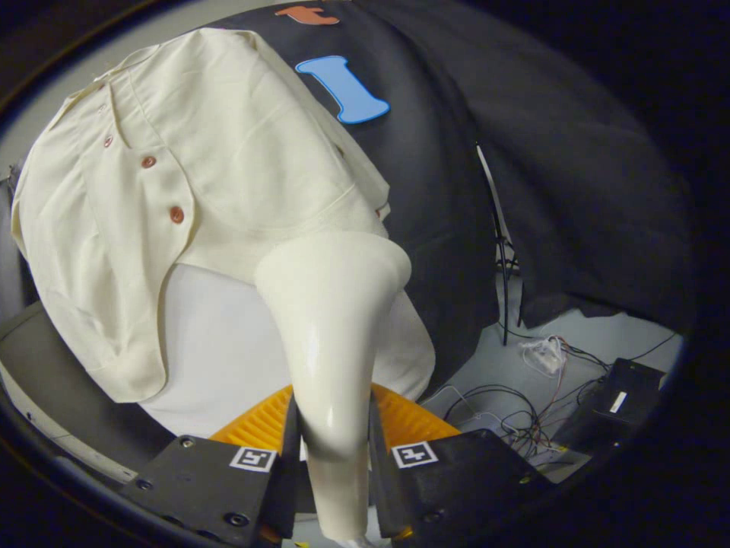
Query: I'd like to know which is nearer the camera: the spot at (518,187) or the spot at (342,438).
[a] the spot at (342,438)
[b] the spot at (518,187)
Result: [a] the spot at (342,438)
Query: I'd like to know which is nearer the camera: the spot at (471,252) or the spot at (477,396).
[a] the spot at (477,396)
[b] the spot at (471,252)
Result: [b] the spot at (471,252)
Query: I'd like to know which is nearer the camera: the spot at (525,371) or the spot at (491,135).
[a] the spot at (491,135)
[b] the spot at (525,371)
Result: [a] the spot at (491,135)
